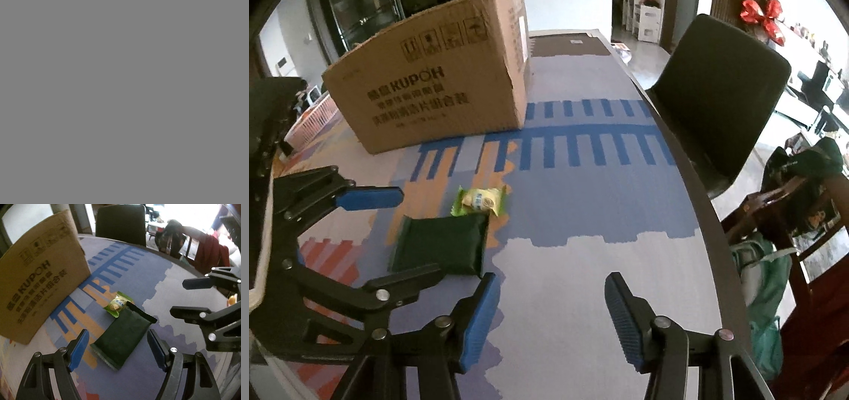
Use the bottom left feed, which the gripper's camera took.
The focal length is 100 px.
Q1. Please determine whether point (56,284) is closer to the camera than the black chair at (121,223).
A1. Yes.

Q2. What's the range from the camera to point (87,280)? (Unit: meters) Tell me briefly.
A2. The estimated depth of point (87,280) from the camera is 0.196 meters.

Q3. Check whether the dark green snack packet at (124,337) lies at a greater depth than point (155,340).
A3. Yes.

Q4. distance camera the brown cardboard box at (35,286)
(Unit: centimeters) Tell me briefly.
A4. In this image, the depth of the brown cardboard box at (35,286) is roughly 10.5 centimeters.

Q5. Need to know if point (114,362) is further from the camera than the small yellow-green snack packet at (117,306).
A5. No.

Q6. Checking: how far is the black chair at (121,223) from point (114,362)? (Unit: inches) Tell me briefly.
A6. The distance from the black chair at (121,223) to point (114,362) is 27.8 inches.

